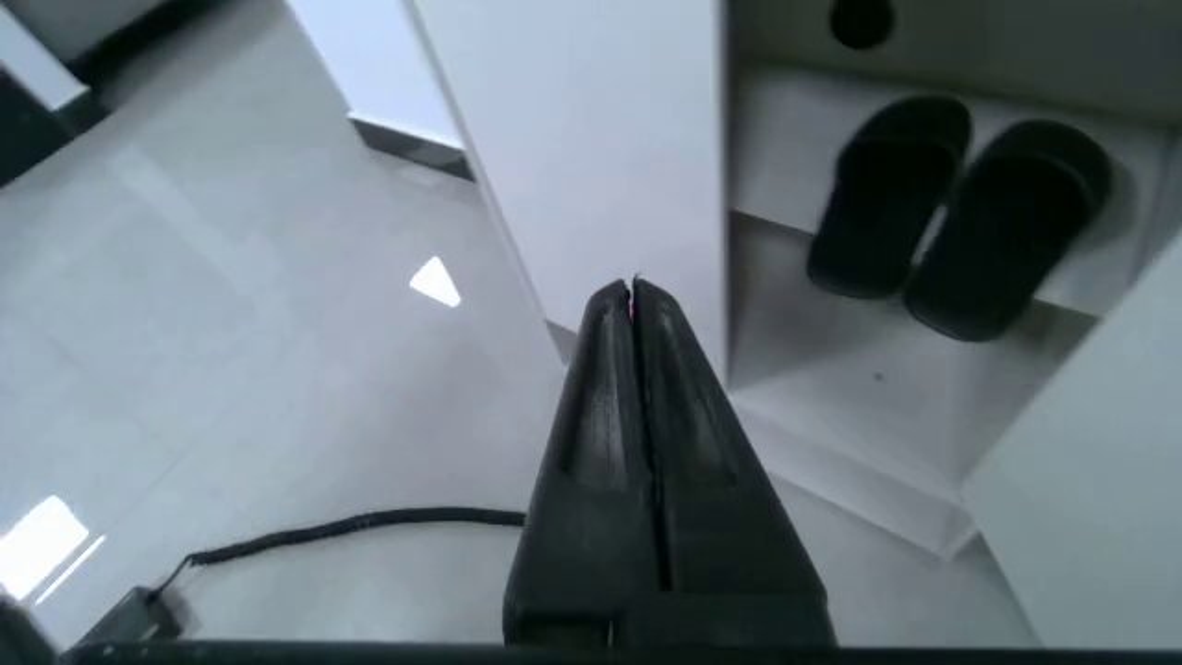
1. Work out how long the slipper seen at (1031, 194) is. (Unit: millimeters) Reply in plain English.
Judging from the image, the slipper seen at (1031, 194) is about 179 millimeters long.
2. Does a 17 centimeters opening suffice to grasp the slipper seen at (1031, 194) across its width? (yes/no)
Yes.
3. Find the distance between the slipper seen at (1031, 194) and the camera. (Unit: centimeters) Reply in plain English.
The slipper seen at (1031, 194) appears at a camera distance of 45 centimeters.
